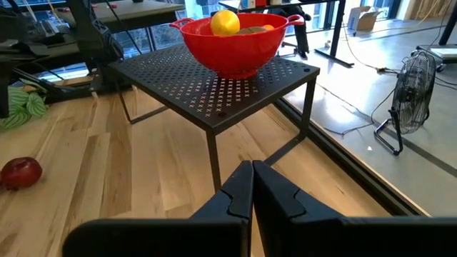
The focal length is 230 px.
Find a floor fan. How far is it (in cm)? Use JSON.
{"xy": [410, 113], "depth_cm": 156.0}
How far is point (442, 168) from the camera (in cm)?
143.7
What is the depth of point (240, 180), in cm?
8.1
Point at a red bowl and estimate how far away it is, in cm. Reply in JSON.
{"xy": [233, 54], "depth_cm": 28.6}
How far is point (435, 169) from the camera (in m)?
1.436
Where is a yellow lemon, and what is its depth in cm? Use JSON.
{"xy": [224, 21], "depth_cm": 32.3}
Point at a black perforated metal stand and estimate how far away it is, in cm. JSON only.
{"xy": [213, 100], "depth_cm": 29.3}
